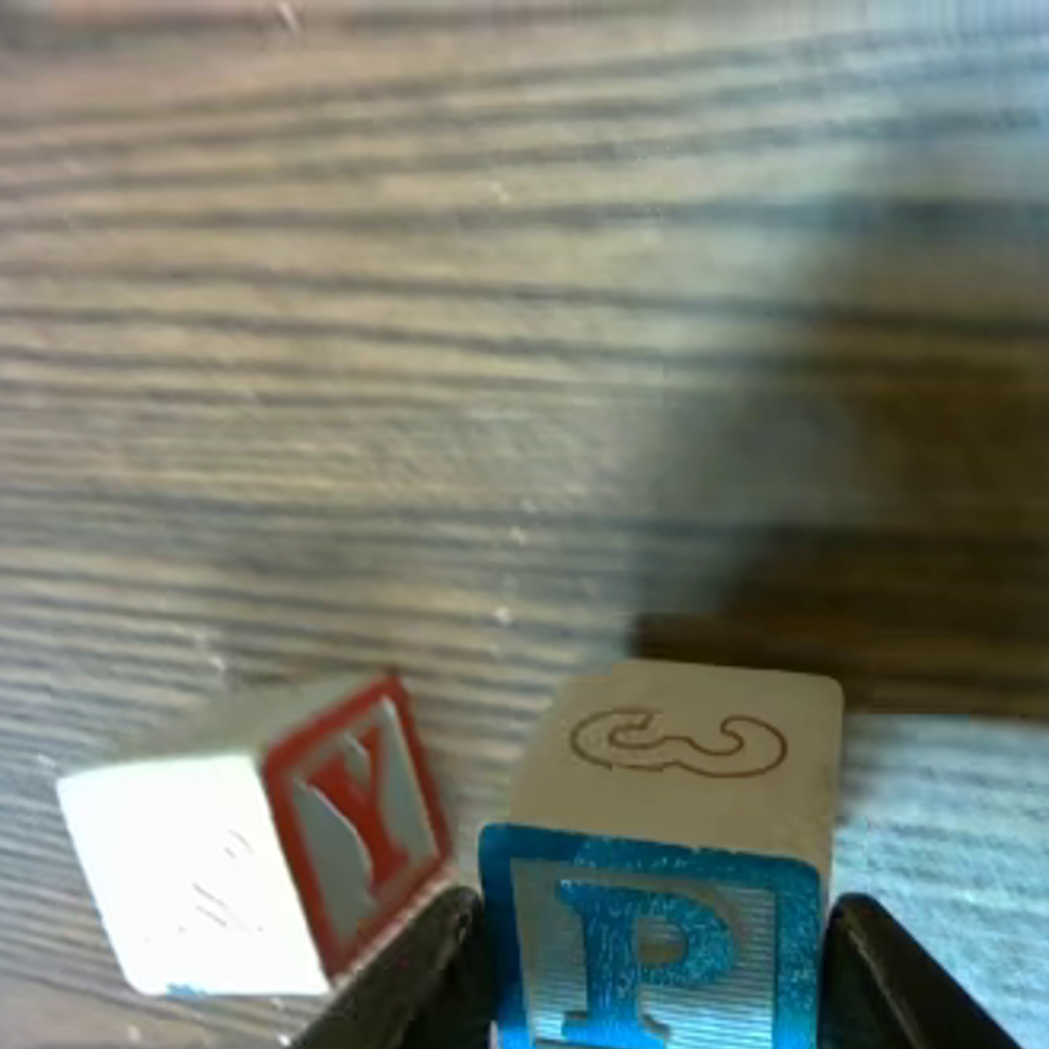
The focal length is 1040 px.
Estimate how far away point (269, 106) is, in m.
0.124
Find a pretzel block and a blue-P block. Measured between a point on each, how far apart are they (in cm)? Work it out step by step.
Pretzel block: at (658, 846), depth ≈ 8.7 cm
Blue-P block: at (652, 935), depth ≈ 9.0 cm
Difference in the image plane ≈ 0.9 cm
Depth difference = 9.0 − 8.7 = 0.3 cm
Straight-line distance = √(difference in the image plane² + depth difference²) = √(0.9² + 0.3²) = 0.9 cm
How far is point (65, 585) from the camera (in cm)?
15.4
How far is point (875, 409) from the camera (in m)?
0.111
